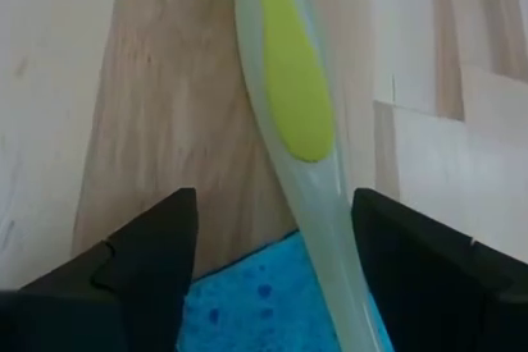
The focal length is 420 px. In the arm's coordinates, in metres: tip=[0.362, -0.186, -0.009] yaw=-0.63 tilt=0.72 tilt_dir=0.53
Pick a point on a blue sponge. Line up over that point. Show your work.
Blue sponge: at (262, 307)
Where the gripper would land: (276, 210)
Error right in the image ≈ -0.006 m
Error up in the image ≈ -0.023 m
Image right, in the arm's axes = (cos(yaw), sin(yaw)) = (cos(-0.63), sin(-0.63)) = (0.808, -0.589)
Image up, in the arm's axes = (-sin(yaw), cos(yaw)) = (0.589, 0.808)
Move = error right * image right + error up * image up = -0.006 * (0.808, -0.589) + (-0.023) * (0.589, 0.808) = (-0.018, -0.015) m
Target = tip + move = (0.362, -0.186) + (-0.018, -0.015) = (0.344, -0.201) m
Length of the move = sqrt((-0.018)^2 + (-0.015)^2) = 0.023 m
Already lined up (within 0.02 m)? 0.023 >= 0.02, so no
